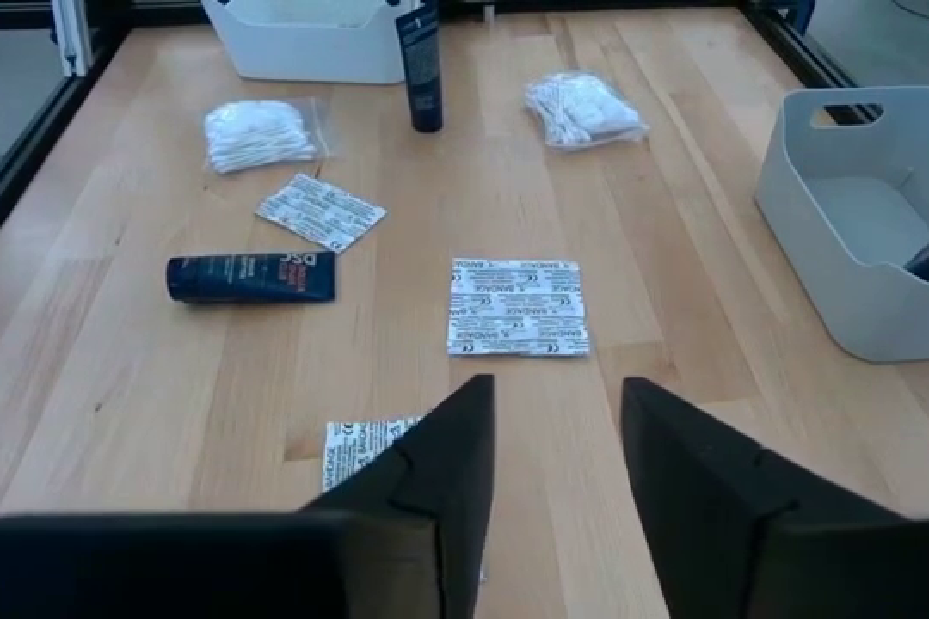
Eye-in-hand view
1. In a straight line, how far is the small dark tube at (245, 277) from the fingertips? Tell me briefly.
The small dark tube at (245, 277) is 31.7 centimetres away.
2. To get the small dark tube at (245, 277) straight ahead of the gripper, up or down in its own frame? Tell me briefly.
You'd move down.
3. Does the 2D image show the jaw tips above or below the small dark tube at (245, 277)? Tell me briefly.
The jaw tips appear below the small dark tube at (245, 277) in the 2D image.
